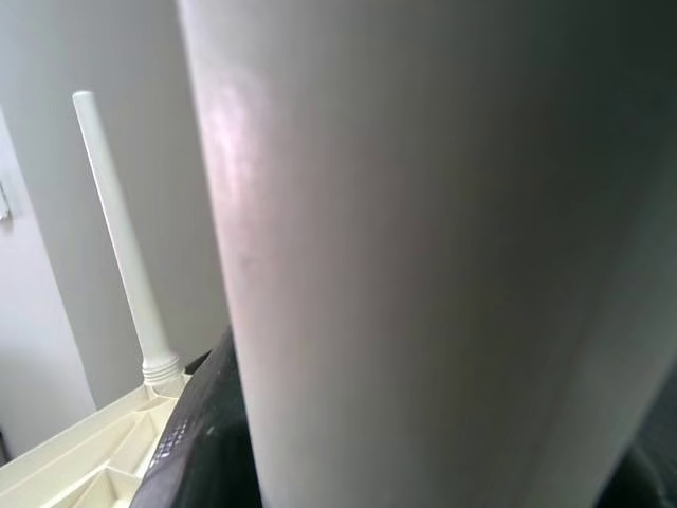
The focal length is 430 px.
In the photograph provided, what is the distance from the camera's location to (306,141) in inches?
2.15

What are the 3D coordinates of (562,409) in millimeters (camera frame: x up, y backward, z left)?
(-23, -61, -32)

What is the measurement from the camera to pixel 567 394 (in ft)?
0.197

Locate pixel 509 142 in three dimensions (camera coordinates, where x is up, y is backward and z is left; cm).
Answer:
(1.2, -4.9, -1.9)

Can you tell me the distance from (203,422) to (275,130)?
44 mm

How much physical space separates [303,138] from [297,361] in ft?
0.099

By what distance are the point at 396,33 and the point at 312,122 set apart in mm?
14

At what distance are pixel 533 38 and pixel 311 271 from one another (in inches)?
1.46

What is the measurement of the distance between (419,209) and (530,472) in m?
0.043

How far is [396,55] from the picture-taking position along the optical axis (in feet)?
0.160

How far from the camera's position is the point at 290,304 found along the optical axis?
0.059 m

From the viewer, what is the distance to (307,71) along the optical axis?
5.0cm

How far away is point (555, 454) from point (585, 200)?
38 mm

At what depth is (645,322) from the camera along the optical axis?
0.200ft

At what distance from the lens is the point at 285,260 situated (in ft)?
0.189

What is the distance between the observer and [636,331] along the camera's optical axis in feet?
0.201

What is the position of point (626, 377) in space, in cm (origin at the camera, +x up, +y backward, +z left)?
(-1.9, -6.3, -4.3)

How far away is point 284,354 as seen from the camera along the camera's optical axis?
0.199 feet
